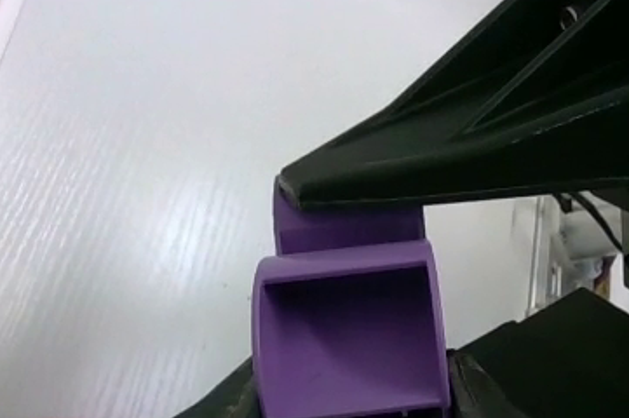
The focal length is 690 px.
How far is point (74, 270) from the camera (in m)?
0.282
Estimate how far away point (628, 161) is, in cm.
11.7
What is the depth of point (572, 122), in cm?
11.6
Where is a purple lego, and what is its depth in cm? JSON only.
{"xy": [349, 333], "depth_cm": 12.7}
